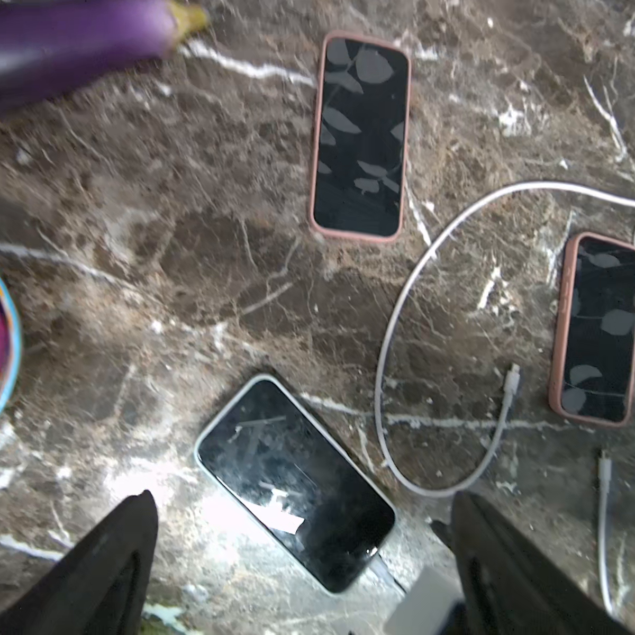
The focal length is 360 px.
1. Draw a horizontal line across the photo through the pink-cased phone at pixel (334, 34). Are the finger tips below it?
yes
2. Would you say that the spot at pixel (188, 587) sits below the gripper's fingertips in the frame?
yes
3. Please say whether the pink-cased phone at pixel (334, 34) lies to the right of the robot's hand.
yes
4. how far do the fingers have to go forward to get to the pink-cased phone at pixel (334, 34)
28.9 cm
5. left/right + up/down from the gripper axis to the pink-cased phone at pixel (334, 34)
2.6 cm to the right and 14.3 cm up
